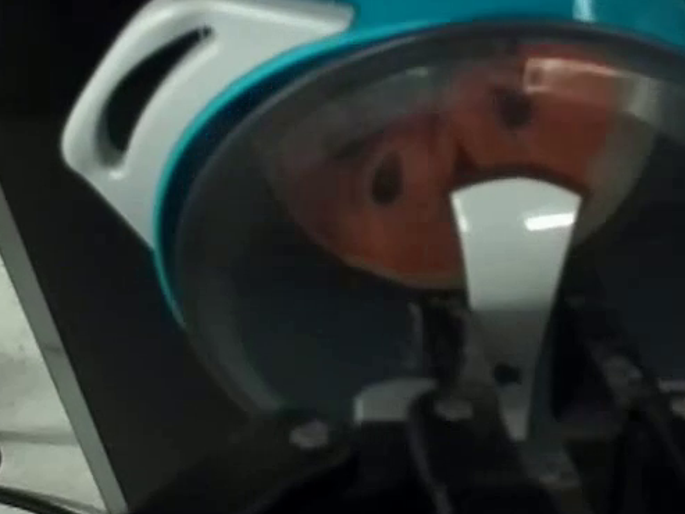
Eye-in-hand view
| the spot at [307, 328] vs the spot at [70, 2] closest | spot at [307, 328] |
| the spot at [185, 61] depth estimate (mm) | 164 |
| straight-line distance the spot at [70, 2] to the spot at [185, 61] (mm) | 104 |
| direct distance the spot at [307, 328]–the spot at [684, 404] (mm) | 82 |
| depth reading for the spot at [543, 322] (mm) | 167 |
| the spot at [359, 260] distance to camera (mm) | 185 |
| the spot at [256, 236] depth estimate (mm) | 182 |
| the spot at [684, 404] range from camera (mm) | 130 |
